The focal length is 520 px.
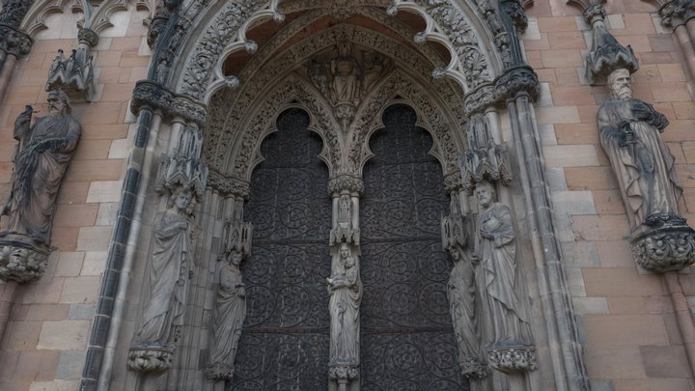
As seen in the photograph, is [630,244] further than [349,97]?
No

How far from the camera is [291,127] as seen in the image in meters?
9.63

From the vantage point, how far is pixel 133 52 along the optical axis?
26.1ft

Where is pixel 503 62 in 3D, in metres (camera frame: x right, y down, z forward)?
(2.09, -1.78, 6.99)

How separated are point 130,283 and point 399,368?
12.8 ft

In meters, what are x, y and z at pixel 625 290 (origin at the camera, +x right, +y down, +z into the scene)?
(3.09, 1.05, 5.81)

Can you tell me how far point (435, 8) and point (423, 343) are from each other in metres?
4.99

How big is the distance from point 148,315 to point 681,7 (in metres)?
8.25

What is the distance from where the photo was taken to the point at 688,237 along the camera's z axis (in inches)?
221

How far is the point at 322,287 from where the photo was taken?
820cm

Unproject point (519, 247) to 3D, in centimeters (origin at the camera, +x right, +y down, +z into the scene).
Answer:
(199, 60, 604)

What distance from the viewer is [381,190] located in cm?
890

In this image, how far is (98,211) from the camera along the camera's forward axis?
263 inches

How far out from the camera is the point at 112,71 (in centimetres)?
779

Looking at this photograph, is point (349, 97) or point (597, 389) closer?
point (597, 389)

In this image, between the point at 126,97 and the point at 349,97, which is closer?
the point at 126,97

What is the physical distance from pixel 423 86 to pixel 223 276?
4789mm

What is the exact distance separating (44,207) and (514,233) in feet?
18.8

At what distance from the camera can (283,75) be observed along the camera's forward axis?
9617 mm

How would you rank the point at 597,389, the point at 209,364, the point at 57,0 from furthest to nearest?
the point at 57,0 > the point at 209,364 > the point at 597,389

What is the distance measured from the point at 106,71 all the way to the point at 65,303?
3529 mm

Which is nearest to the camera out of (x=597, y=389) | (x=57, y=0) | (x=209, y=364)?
(x=597, y=389)

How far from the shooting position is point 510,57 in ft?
22.8
